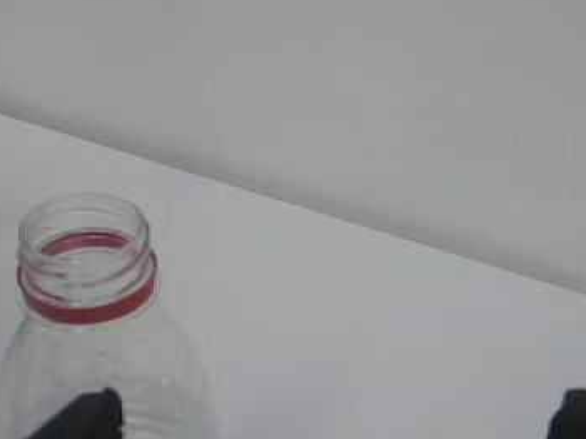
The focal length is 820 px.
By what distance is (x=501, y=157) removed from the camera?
51.8 cm

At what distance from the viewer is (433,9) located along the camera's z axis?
1.598ft

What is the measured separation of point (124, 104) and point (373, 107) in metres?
0.21

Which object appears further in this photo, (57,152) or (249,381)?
(57,152)

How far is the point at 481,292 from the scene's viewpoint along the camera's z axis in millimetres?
524

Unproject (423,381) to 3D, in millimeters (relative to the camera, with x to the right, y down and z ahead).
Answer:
(74, 92, 457)

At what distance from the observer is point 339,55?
532 millimetres

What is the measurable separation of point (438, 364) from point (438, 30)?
7.84 inches

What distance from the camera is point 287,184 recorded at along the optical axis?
60.9 centimetres

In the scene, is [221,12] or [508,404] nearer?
[508,404]

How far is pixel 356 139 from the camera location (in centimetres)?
56.0

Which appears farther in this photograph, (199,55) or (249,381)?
(199,55)

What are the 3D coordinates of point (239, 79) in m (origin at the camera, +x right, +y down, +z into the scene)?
(-0.037, -0.098, 0.578)

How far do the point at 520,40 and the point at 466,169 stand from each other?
9.4 cm

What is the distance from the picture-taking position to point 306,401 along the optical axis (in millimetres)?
442

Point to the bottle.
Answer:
[111, 381]

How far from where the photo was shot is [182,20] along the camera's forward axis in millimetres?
573

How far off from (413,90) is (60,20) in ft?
0.90
